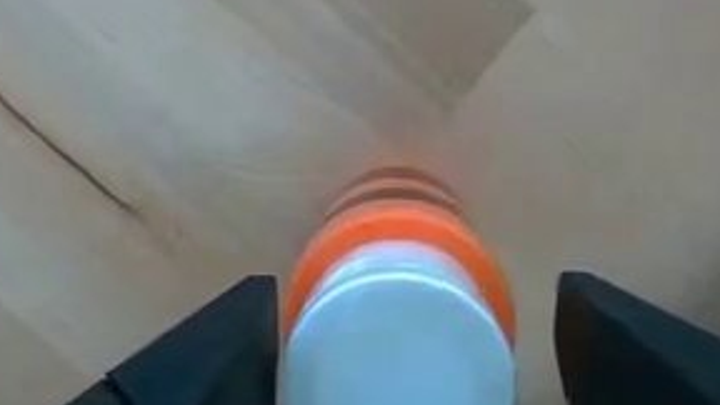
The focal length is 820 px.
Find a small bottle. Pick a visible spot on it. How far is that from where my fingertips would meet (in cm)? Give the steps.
Where the fingertips would meet: at (435, 316), depth: about 10.9 cm
Small bottle: at (398, 386), depth: about 9.1 cm
Ahead = object depth - fingertip depth = 9.1 - 10.9 = -1.8 cm
Right of the fingertips: about -0.6 cm
Down from the fingertips: about 0.5 cm
Total distance = sqrt(ahead^2 + right^2 + down^2) = sqrt((-1.8)^2 + (-0.6)^2 + 0.5^2) = 2.0 cm
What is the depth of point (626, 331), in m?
0.085
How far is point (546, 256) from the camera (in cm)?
18.7
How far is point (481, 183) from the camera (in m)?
0.186
